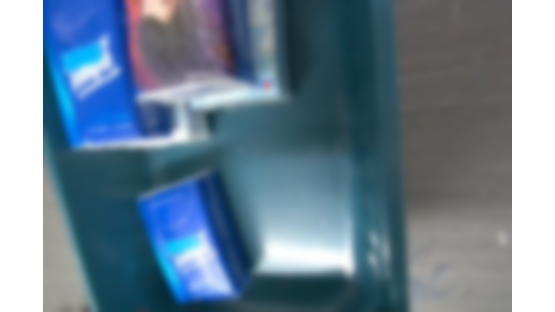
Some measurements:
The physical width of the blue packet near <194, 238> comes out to 0.053m.
